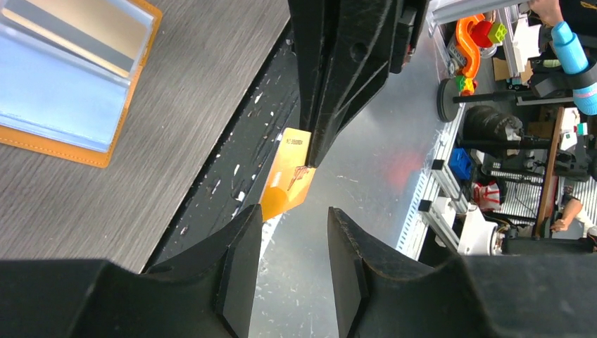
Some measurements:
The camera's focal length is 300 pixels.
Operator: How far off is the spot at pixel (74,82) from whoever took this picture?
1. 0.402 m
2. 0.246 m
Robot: 2. 0.246 m
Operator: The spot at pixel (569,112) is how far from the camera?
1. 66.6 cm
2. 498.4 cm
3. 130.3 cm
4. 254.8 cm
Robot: 4. 254.8 cm
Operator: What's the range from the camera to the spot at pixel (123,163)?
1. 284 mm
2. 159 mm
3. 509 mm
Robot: 1. 284 mm
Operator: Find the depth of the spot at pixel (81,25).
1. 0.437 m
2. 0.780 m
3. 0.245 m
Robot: 3. 0.245 m
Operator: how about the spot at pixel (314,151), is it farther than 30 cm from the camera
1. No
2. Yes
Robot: 1. No
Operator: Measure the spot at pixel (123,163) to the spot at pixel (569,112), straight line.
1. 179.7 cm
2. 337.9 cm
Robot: 2. 337.9 cm
